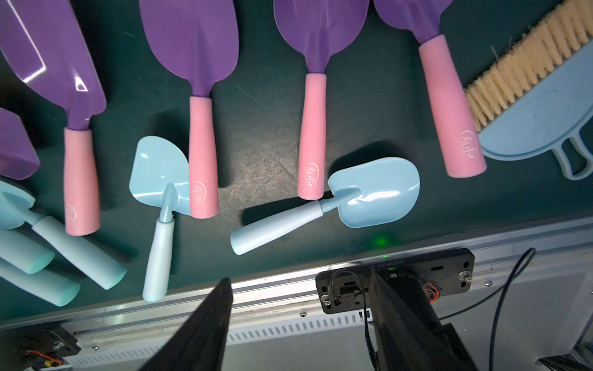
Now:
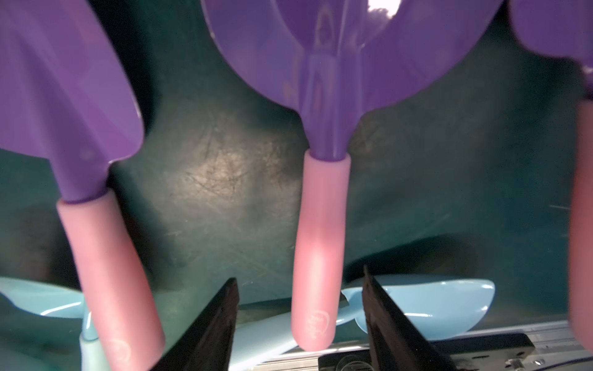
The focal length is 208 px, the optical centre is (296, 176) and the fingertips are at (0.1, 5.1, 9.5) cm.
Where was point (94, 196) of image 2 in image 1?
[204, 96]
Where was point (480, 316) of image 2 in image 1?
[414, 197]
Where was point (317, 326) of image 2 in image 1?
[312, 176]
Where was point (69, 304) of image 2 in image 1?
[156, 192]
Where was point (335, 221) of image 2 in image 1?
[320, 104]
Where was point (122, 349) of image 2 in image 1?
[202, 189]
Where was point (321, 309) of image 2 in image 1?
[314, 162]
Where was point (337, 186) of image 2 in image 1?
[321, 86]
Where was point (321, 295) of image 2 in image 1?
[314, 152]
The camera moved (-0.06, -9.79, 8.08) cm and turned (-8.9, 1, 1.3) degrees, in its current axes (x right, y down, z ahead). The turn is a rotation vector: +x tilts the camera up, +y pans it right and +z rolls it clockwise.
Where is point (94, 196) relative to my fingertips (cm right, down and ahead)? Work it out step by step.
Same point in image 1: (204, 96)
Lens distortion: small, but non-square pixels can throw off triangulation
Depth ≈ 8.5 cm
Right of the camera = (x − centre x) × depth / focal length = (94 − 296) × 8.5 / 208 = -8.3 cm
Down from the camera = (y − centre y) × depth / focal length = (196 − 176) × 8.5 / 208 = 0.8 cm
Offset = (right, down, depth) − fingertips = (-8.3, 0.8, 8.5) − (0.1, 5.1, 9.5) = (-8.4, -4.3, -1.0) cm
Between the fingers? no
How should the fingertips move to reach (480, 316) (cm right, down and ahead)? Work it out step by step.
Same point in image 1: (414, 197)
Lens distortion: small
Corrected for the turn = (414, 197) rotated by (8.9, -1, -1.3) degrees = (409, 162)
Parallax in y = 162 − 316 = -154 px
Pixels from centre = 162 − 176 = -14 px
Depth = (focal length × move down − pixels from centre × move ahead) / parallax = (208 × (-9.79) − (-14) × 8.08) / (-154) = (-2036.32 − (-113.12)) / (-154) = -1923.2 / (-154) = 12.5 cm
Right of the camera ≈ 11.1 cm
Down from the camera ≈ 7.9 cm
Offset = (right, down, depth) − fingertips = (11.1, 7.9, 12.5) − (0.1, 5.1, 9.5) = (11.0, 2.8, 3.0) cm
Between the fingers? no
